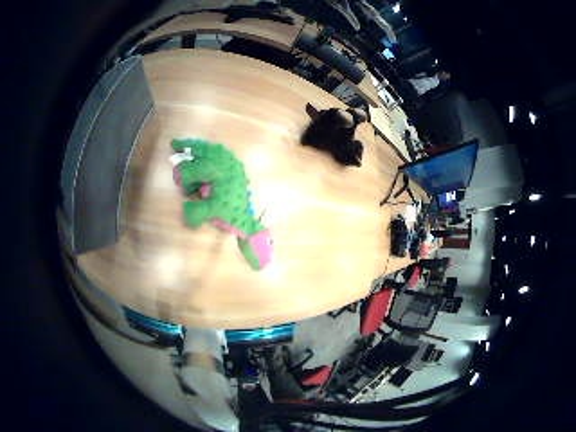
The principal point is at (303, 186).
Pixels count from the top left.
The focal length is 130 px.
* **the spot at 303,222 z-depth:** 13 inches.
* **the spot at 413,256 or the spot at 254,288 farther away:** The spot at 413,256.
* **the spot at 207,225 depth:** 9 inches.
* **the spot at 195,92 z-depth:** 9 inches.
